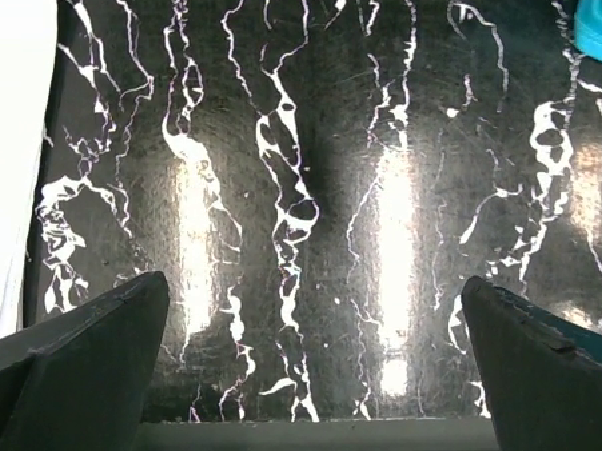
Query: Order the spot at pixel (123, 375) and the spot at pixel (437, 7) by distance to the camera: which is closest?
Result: the spot at pixel (123, 375)
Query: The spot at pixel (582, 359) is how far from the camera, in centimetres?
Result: 8.5 cm
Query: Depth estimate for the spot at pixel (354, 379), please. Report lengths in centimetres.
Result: 33.2 cm
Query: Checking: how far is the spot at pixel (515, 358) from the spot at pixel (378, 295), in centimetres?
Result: 21.2 cm
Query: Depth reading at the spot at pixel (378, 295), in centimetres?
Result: 32.3 cm
